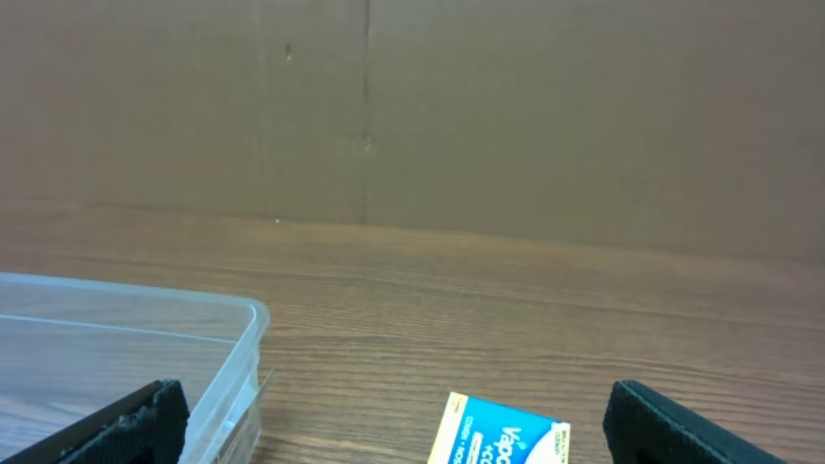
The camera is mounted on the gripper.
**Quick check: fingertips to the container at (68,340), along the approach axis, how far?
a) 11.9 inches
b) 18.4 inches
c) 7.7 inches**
c

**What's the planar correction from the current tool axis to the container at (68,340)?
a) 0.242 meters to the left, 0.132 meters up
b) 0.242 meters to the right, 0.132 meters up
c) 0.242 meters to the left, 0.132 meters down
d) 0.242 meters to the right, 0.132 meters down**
c

